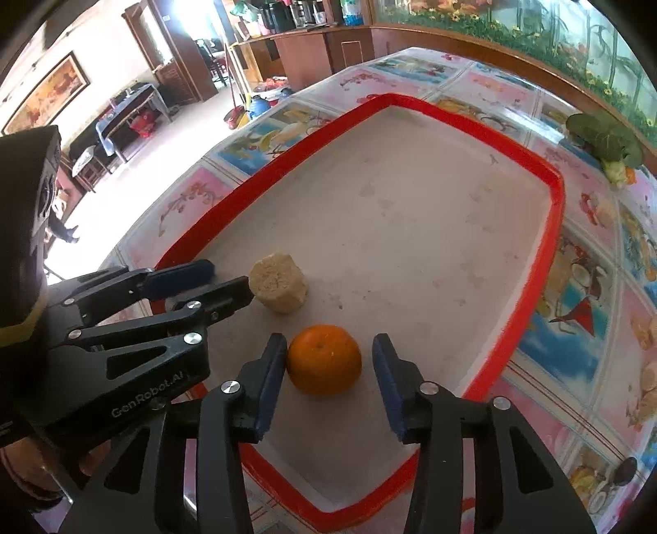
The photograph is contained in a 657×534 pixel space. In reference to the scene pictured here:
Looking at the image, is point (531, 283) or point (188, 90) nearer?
point (531, 283)

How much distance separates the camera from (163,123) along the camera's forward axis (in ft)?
8.652

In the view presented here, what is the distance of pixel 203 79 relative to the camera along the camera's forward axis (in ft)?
7.775

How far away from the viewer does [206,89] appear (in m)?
2.511

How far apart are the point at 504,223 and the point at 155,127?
13.776 ft

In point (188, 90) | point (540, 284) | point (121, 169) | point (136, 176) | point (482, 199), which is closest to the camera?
point (540, 284)

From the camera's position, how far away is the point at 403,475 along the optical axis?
0.081 meters

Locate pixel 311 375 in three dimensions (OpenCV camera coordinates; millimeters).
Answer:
(-7, 43, 103)

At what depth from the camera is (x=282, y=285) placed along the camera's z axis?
0.403 ft

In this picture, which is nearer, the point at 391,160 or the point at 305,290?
the point at 305,290

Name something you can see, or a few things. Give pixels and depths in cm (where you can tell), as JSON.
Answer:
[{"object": "beige peeled fruit chunk", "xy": [279, 284], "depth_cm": 12.3}, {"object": "red-rimmed tray", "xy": [550, 230]}, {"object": "leafy green vegetable", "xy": [604, 144]}]

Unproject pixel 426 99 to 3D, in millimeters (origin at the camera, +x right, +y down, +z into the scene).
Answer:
(130, -227, 251)

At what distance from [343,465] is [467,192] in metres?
0.205

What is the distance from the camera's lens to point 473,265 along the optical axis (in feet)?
0.466

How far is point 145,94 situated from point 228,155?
3505 millimetres

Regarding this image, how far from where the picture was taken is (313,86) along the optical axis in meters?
0.290

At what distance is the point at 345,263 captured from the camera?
0.523 feet

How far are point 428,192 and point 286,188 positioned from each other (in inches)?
4.46
